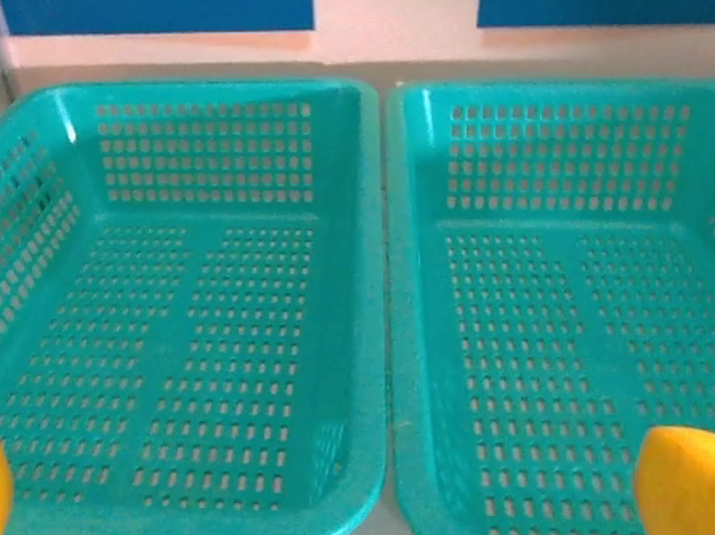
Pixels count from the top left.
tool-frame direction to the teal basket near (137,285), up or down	Down.
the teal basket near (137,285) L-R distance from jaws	0.12 m left.
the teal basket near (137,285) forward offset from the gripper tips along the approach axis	0.31 m.
